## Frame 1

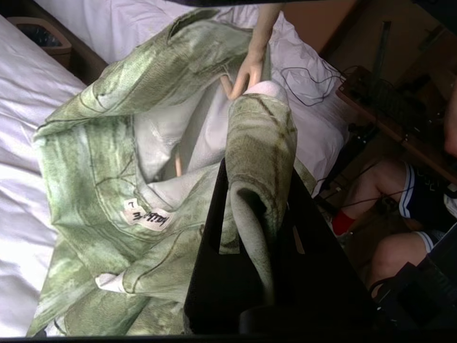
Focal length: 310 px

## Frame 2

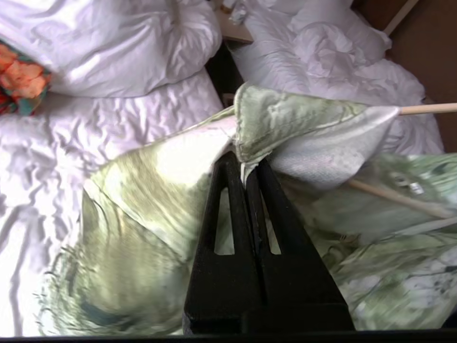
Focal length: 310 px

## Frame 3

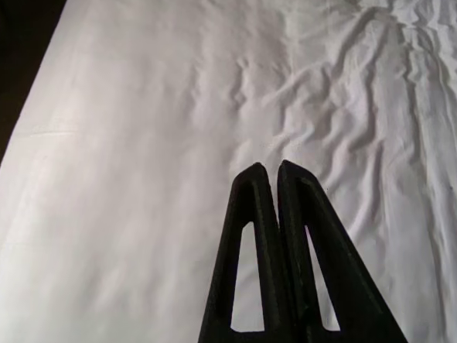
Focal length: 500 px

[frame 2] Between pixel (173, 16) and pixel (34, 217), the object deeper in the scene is pixel (173, 16).
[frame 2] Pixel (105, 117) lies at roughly 854 mm from the camera.
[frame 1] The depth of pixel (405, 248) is 995 mm.
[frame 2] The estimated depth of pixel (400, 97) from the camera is 1421 mm.
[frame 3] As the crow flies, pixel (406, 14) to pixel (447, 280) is 472 mm.
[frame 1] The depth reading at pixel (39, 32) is 1270 mm.
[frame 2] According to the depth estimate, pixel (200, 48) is 1090 mm from the camera.
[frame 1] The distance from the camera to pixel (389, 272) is 990 mm.
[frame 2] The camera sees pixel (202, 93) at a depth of 1117 mm.
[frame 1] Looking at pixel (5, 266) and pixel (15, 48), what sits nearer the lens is pixel (5, 266).
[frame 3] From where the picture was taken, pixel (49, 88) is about 687 mm away.
